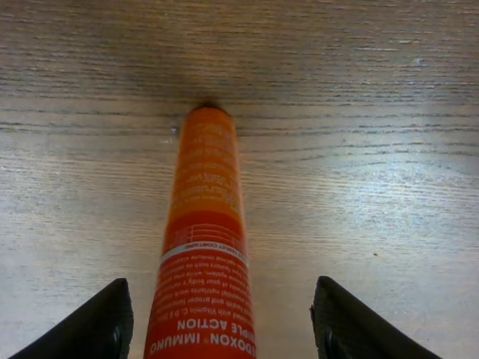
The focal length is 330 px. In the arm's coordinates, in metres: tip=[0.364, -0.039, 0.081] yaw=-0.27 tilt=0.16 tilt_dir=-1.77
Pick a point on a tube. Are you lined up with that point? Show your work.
Tube: pixel (205, 219)
Going straight down, the gripper lands at: (222, 141)
Gap right in the image ~ -0.005 m
Gap up in the image ~ 0.018 m (measured in the arm's xy plane; from this camera angle, the point appears below the landing spot)
Image right, in the arm's axes = (cos(yaw), sin(yaw)) = (cos(-0.27), sin(-0.27)) = (0.964, -0.267)
Image up, in the arm's axes = (-sin(yaw), cos(yaw)) = (0.267, 0.964)
Move = gap right * image right + gap up * image up = -0.005 * (0.964, -0.267) + 0.018 * (0.267, 0.964) = (0.000, 0.019) m
New position = tip + move = (0.364, -0.039) + (0.000, 0.019) = (0.364, -0.020) m
Distance to move = sqrt(0.000**2 + 0.019**2) = 0.019 m
Lined up (within 0.02 m)? 0.019 < 0.02, so yes
